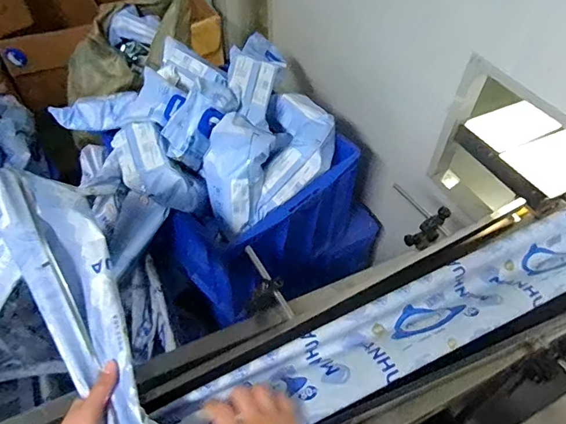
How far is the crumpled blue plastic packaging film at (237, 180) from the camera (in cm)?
104.4
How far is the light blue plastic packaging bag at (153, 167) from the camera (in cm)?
102.7
